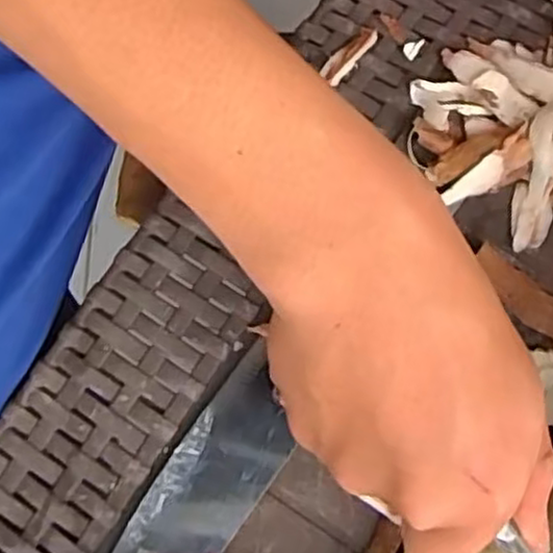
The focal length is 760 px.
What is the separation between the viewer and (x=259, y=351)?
1.017 feet

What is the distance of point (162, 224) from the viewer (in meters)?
0.325

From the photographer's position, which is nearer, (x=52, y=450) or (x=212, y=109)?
(x=212, y=109)

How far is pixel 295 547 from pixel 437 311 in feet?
0.444

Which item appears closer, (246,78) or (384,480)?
(246,78)

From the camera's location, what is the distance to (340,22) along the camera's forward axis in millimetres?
334

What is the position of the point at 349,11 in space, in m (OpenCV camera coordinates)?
(0.033, -0.119, 0.338)

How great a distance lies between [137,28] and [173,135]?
0.089ft

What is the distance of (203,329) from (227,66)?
0.478ft

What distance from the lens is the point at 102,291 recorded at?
320 millimetres

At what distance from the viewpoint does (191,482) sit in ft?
0.985

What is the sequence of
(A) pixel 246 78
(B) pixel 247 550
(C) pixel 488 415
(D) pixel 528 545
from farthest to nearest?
(B) pixel 247 550 > (D) pixel 528 545 > (C) pixel 488 415 > (A) pixel 246 78

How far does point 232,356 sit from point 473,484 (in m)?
0.124

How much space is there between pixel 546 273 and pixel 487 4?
4.93 inches

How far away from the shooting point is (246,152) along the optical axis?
0.646 ft

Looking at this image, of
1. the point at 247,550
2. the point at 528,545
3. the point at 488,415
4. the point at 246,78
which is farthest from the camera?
the point at 247,550

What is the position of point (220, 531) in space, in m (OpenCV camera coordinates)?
(-0.020, 0.096, 0.296)

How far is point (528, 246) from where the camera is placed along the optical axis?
0.310m

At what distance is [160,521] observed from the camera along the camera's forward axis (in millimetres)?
298

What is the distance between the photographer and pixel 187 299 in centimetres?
31.8

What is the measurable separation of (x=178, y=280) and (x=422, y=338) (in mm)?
140

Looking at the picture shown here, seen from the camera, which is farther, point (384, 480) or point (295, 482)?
point (295, 482)

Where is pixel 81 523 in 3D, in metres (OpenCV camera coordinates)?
(-0.072, 0.093, 0.302)
